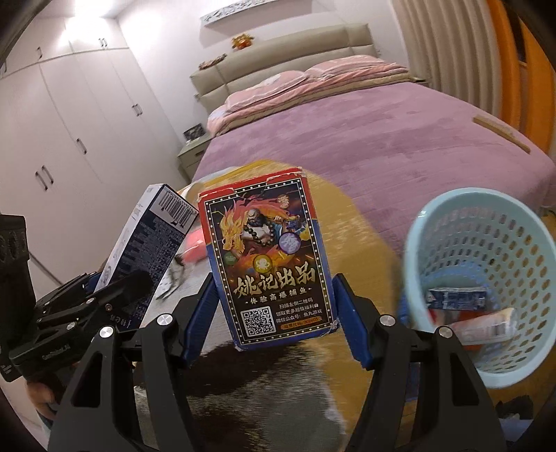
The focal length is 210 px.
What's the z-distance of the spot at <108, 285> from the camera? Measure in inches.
About 4.0 in from the camera.

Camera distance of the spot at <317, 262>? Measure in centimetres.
It's about 10.3 cm away.

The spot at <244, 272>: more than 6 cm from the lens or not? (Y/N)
Y

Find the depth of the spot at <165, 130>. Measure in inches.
Close to 76.6 in.

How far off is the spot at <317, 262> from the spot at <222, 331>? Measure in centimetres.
Approximately 15.2 cm.

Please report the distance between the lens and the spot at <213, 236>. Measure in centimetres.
Maybe 10.4 cm.

